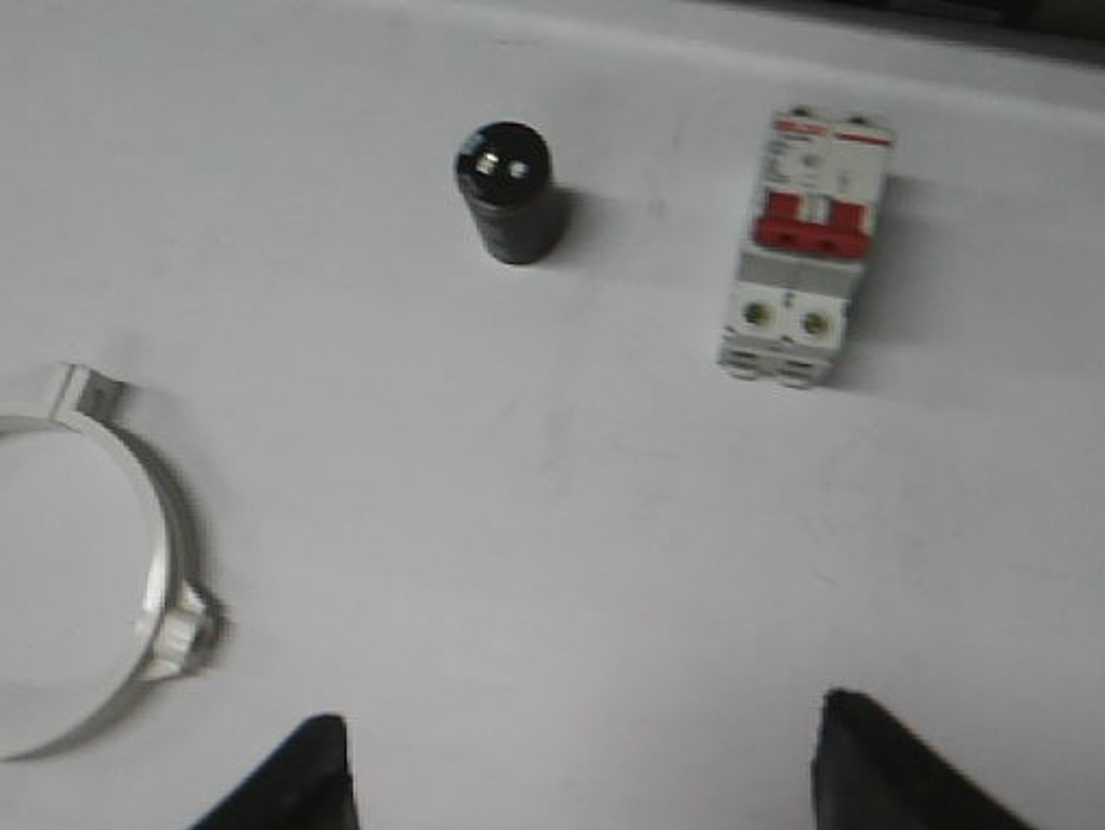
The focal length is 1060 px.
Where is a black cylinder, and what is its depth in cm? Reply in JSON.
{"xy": [503, 167], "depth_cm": 33.2}
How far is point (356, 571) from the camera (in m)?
0.361
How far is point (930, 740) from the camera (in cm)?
33.7
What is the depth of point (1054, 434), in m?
0.352
